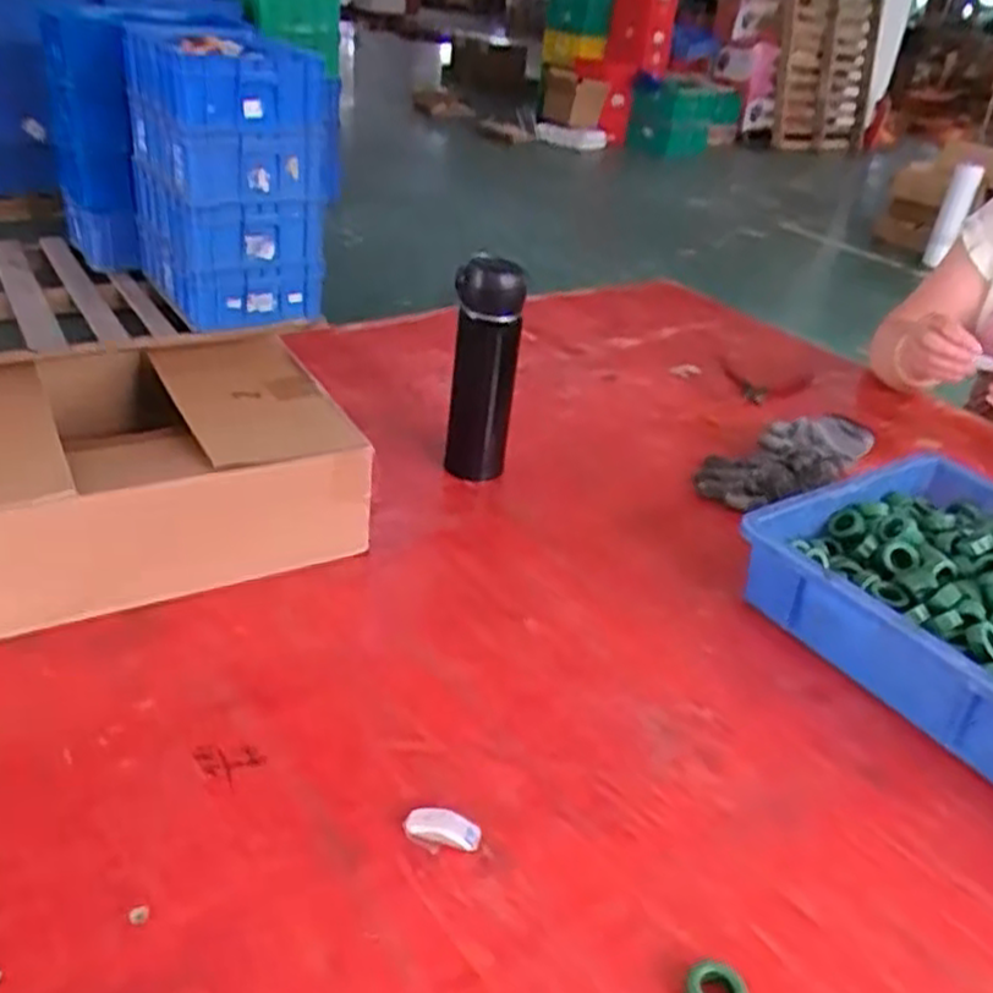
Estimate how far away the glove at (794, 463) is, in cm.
98.8
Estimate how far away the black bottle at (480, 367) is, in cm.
88.3
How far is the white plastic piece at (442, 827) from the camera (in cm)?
54.0
